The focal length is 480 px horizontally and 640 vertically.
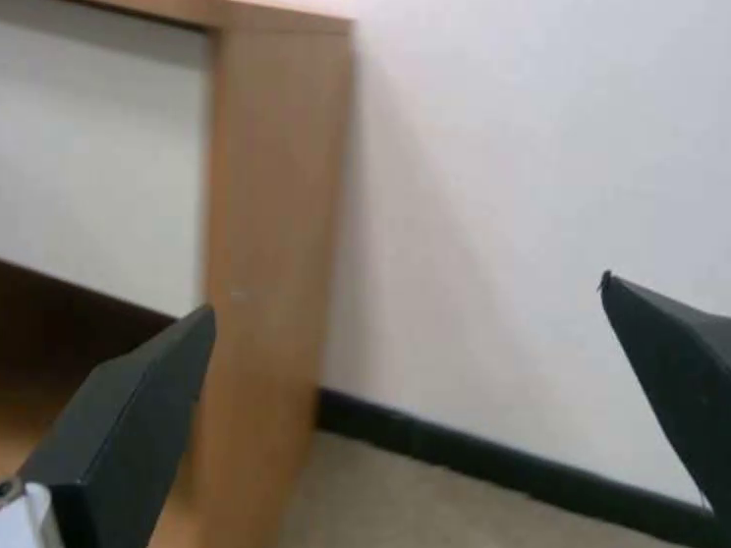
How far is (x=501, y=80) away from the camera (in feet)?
1.838

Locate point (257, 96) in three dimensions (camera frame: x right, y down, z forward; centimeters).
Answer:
(-7.4, -9.2, 32.7)

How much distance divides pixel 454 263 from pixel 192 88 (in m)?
0.412

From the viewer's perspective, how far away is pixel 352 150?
614 mm

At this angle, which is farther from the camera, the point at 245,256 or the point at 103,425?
the point at 245,256

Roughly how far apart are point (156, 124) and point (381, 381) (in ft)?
1.522

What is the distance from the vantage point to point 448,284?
0.636 metres

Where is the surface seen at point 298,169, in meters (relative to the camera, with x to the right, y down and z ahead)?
(-0.061, -0.073, 0.439)

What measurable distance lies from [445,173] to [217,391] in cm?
36.3

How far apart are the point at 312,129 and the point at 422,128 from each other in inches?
7.22

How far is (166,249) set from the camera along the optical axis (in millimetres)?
324

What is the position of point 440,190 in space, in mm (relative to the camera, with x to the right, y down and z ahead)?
(97, -81, 607)

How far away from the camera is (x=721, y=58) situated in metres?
0.511

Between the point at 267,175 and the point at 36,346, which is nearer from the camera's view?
the point at 267,175

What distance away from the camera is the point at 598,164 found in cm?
56.3

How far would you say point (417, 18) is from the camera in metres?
0.561

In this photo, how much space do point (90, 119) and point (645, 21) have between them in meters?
0.550

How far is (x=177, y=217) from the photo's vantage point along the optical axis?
0.316 meters

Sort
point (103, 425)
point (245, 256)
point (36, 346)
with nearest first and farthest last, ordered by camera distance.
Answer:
point (103, 425) → point (245, 256) → point (36, 346)

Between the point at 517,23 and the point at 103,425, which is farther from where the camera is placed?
the point at 517,23

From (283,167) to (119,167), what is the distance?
0.127 meters

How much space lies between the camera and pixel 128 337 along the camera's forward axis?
69.5 cm

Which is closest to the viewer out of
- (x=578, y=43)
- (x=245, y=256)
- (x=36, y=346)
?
(x=245, y=256)
